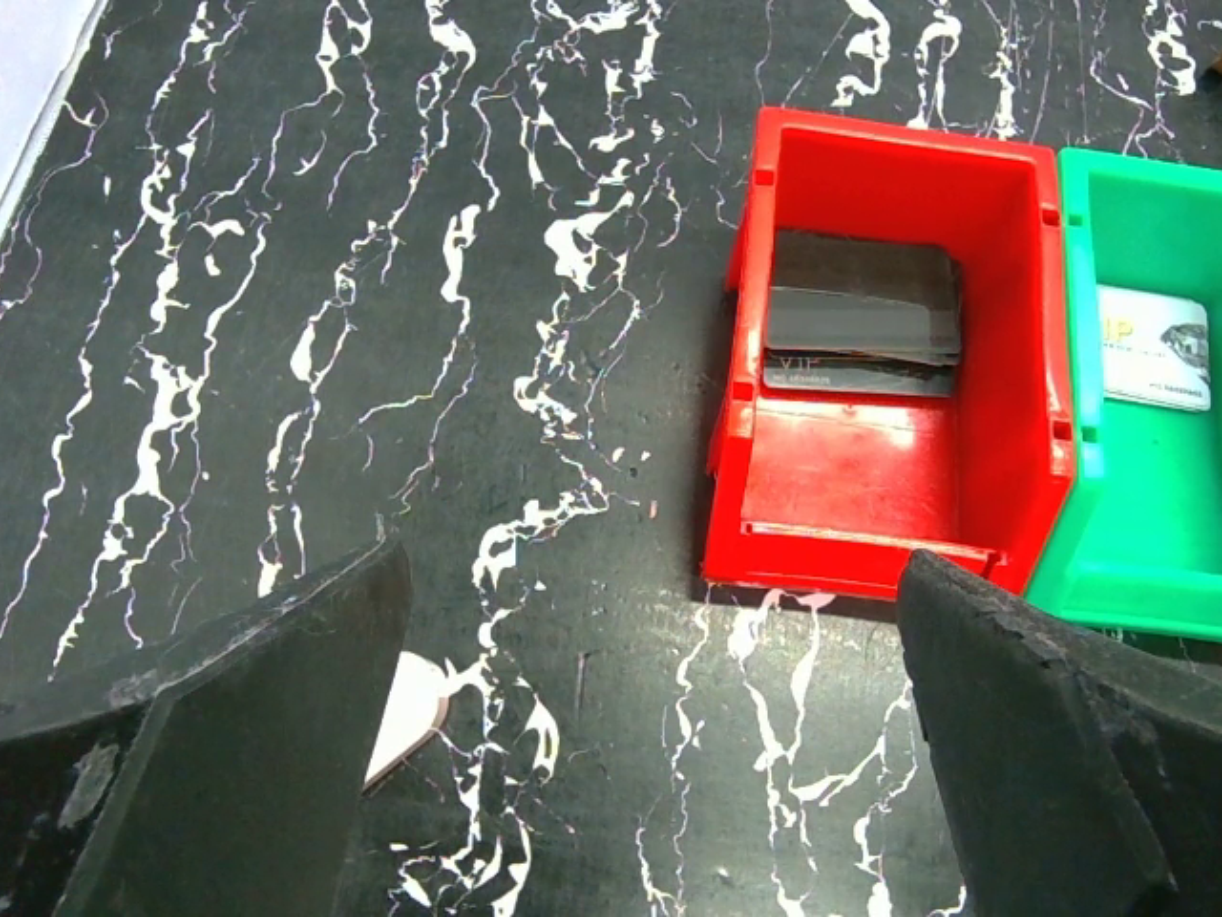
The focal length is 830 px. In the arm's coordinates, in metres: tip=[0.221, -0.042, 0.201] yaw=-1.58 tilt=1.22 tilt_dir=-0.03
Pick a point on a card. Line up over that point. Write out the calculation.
Card: at (1156, 325)
Where the gripper would land: (623, 672)
Error right in the picture ≈ 0.245 m
Error up in the picture ≈ 0.159 m
Picture right, in the arm's axes = (cos(yaw), sin(yaw)) = (cos(-1.58), sin(-1.58)) = (-0.009, -1.000)
Picture up, in the arm's axes = (-sin(yaw), cos(yaw)) = (1.000, -0.009)
Move = error right × picture right + error up × picture up = 0.245 × (-0.009, -1.000) + 0.159 × (1.000, -0.009) = (0.157, -0.246) m
New position = tip + move = (0.221, -0.042) + (0.157, -0.246) = (0.378, -0.288) m
Length of the move = √(0.157² + (-0.246)²) = 0.292 m
Already lined up (within 0.02 m)? 0.292 ≥ 0.02, so no
